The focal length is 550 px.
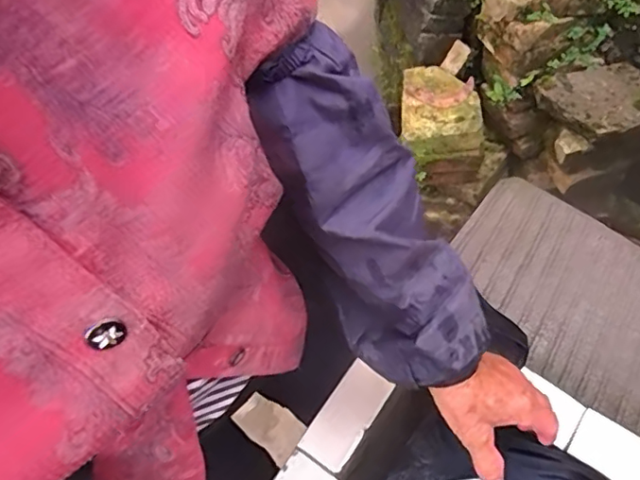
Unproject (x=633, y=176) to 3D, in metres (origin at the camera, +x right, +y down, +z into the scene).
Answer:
(0.748, -0.150, 1.187)

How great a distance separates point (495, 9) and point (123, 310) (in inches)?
39.48

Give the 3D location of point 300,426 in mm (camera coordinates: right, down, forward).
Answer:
(-33, 412, 1277)

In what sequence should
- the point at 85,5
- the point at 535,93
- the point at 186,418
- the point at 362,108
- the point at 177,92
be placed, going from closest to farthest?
1. the point at 85,5
2. the point at 177,92
3. the point at 362,108
4. the point at 186,418
5. the point at 535,93

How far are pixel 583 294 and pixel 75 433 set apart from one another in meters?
0.613

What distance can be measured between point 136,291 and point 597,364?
0.588 meters

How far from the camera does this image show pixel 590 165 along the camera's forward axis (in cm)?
102.3

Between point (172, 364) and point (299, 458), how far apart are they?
14.56 inches

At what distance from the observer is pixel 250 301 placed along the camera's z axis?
385mm

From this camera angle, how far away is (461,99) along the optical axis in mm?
1075

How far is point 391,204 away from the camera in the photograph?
14.69 inches

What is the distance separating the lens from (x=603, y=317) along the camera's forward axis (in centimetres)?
64.6

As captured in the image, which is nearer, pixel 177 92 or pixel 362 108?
pixel 177 92

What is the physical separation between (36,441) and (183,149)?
10.9 cm

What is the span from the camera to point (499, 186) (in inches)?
29.22

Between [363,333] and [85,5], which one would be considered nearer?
[85,5]

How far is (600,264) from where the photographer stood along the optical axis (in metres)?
0.680

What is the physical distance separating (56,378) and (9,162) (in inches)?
3.00

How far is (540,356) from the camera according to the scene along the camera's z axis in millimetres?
639

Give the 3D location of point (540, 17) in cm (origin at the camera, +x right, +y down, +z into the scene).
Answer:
(41.1, -41.7, 94.1)

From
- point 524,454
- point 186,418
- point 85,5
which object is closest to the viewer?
point 85,5

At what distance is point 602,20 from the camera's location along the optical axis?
3.274 feet
